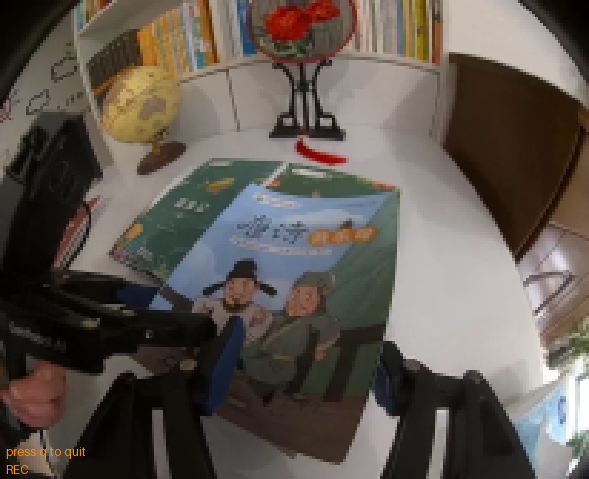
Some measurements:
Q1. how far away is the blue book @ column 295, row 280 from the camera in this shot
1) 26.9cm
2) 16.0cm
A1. 2

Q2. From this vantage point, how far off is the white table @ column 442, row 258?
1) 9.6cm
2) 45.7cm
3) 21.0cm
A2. 3

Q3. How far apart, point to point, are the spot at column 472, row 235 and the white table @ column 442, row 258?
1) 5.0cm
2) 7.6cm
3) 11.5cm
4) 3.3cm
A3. 2

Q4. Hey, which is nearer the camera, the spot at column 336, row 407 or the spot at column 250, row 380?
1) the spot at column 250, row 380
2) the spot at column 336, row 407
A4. 2

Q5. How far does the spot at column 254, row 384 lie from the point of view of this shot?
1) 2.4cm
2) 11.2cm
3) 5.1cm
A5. 2

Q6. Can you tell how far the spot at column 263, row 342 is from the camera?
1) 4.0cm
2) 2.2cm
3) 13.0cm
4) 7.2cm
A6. 3

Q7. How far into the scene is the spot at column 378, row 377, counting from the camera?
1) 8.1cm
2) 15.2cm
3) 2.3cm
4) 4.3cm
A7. 1

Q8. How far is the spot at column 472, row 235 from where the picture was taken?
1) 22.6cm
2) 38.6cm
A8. 1

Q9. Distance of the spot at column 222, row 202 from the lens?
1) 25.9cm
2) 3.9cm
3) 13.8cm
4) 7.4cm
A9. 1

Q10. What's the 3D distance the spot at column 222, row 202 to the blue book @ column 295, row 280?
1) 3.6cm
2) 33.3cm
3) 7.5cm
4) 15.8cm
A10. 4

